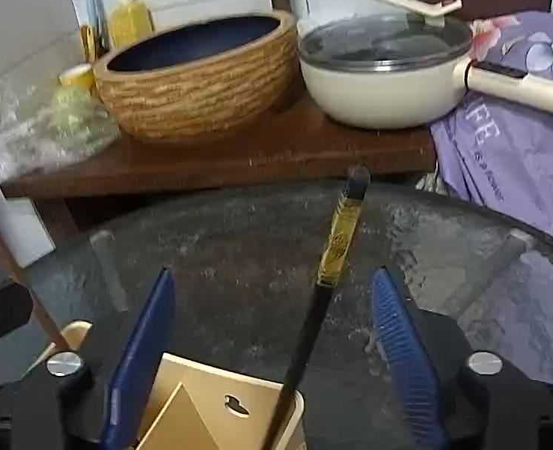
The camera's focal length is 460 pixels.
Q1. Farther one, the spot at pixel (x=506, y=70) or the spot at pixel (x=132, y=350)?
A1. spot at pixel (x=506, y=70)

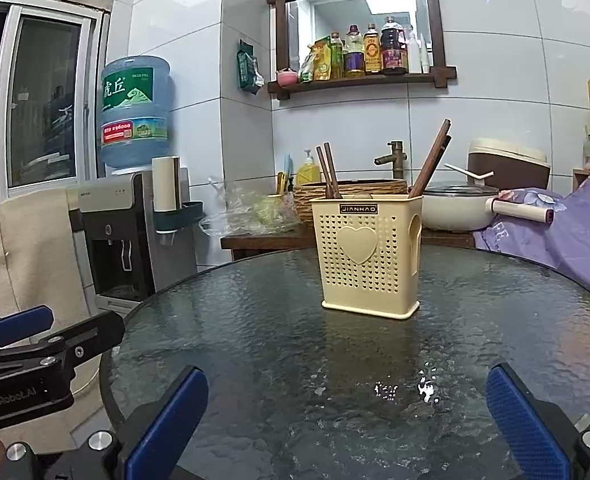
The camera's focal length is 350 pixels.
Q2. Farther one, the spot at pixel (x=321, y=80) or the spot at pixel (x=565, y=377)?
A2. spot at pixel (x=321, y=80)

